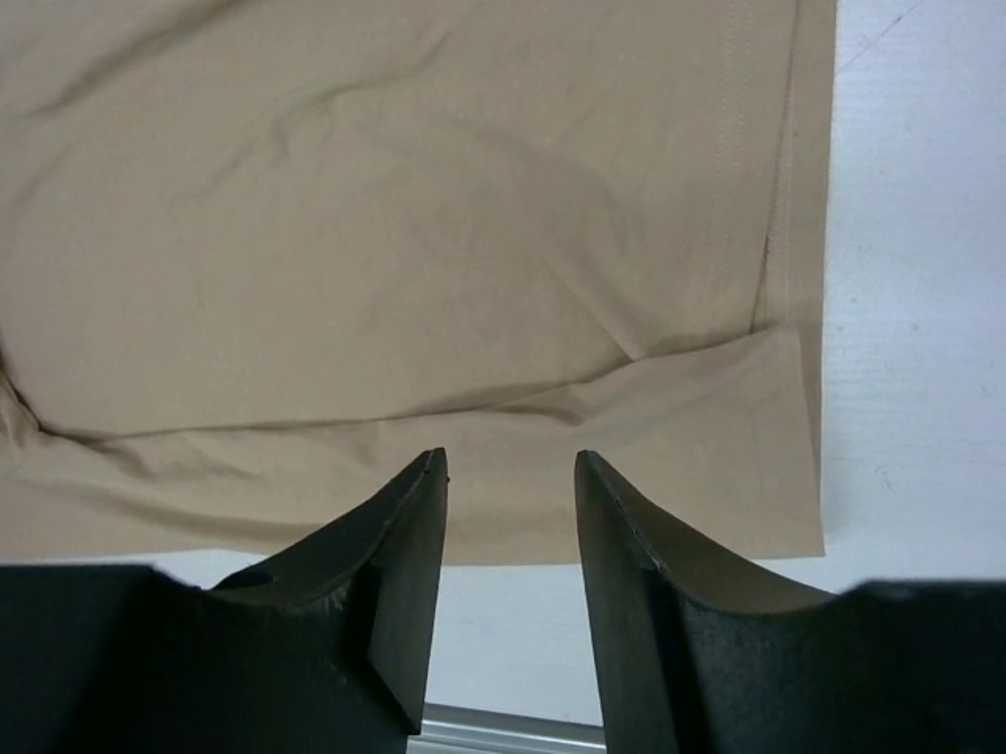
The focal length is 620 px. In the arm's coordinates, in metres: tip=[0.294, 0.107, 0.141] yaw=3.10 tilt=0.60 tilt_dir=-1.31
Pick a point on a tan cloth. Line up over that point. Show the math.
Tan cloth: at (319, 239)
Going straight down, the gripper lands at: (572, 337)
Offset right in the image ≈ -0.115 m
Offset up in the image ≈ 0.042 m
Image right, in the arm's axes = (cos(yaw), sin(yaw)) = (cos(3.10), sin(3.10)) = (-0.999, 0.042)
Image up, in the arm's axes = (-sin(yaw), cos(yaw)) = (-0.042, -0.999)
Move = offset right × image right + offset up × image up = -0.115 × (-0.999, 0.042) + 0.042 × (-0.042, -0.999) = (0.113, -0.047) m
New position = tip + move = (0.294, 0.107) + (0.113, -0.047) = (0.407, 0.060) m
Distance to move = √(0.113² + (-0.047)²) = 0.122 m
Lined up already (within 0.02 m)? 0.122 ≥ 0.02, so no
